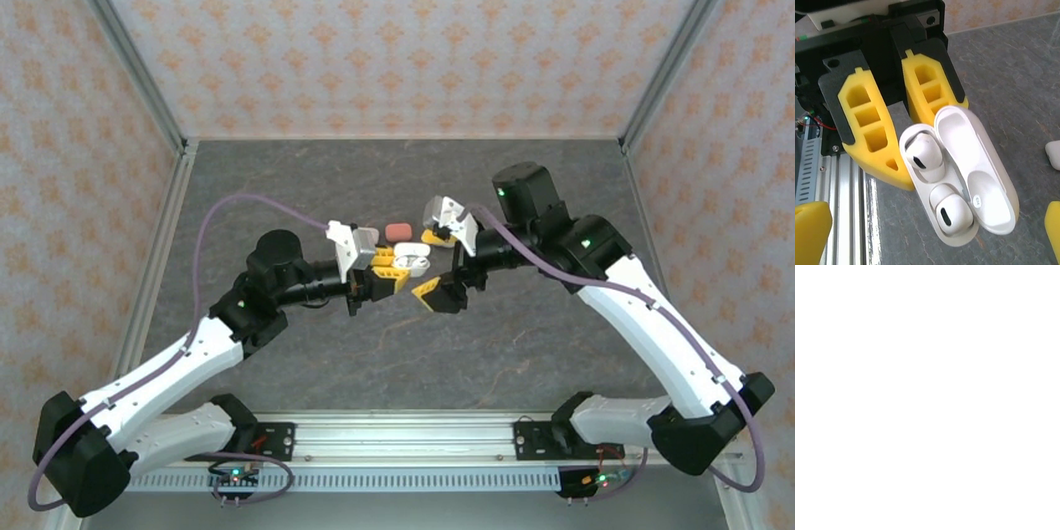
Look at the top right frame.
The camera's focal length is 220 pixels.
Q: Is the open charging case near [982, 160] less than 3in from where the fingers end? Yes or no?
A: Yes.
